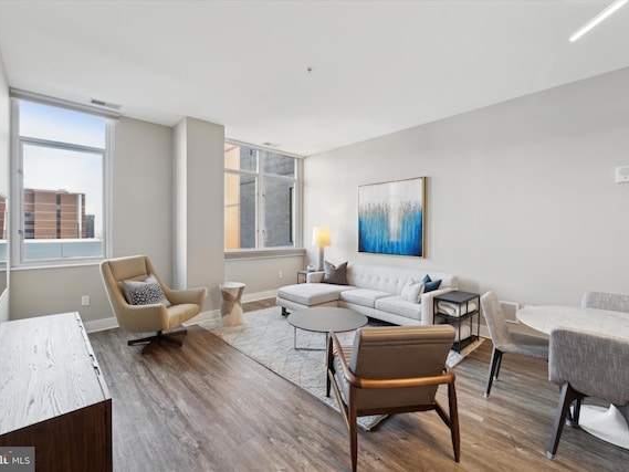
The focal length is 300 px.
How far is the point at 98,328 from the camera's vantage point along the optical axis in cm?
384

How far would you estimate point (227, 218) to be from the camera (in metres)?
5.30

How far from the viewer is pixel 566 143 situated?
10.4ft

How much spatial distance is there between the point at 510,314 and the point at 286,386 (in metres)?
2.74

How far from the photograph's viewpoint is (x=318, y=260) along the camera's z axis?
5630 millimetres

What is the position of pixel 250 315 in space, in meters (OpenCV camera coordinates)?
(-0.98, 1.21, 4.55)

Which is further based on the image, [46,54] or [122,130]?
[122,130]

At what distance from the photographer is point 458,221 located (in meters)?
4.00

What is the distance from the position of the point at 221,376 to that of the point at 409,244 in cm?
309

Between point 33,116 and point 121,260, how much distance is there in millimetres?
1995

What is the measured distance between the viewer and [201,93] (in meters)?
3.37

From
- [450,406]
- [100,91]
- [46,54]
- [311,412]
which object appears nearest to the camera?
[450,406]

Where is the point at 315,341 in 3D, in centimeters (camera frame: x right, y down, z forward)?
(1, 125, 355)

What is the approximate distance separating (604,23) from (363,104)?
2103 millimetres

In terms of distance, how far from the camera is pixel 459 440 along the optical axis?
1.77 metres

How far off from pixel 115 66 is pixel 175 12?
45.3 inches

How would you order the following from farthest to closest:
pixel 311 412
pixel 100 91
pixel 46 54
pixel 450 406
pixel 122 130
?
pixel 122 130 → pixel 100 91 → pixel 46 54 → pixel 311 412 → pixel 450 406

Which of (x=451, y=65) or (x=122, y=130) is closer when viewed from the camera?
(x=451, y=65)

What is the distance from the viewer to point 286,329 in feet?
12.9

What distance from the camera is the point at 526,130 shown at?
342cm

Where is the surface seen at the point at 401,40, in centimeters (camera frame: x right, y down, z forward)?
(70, -158, 242)

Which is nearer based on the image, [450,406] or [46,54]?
[450,406]

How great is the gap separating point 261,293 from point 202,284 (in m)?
1.49
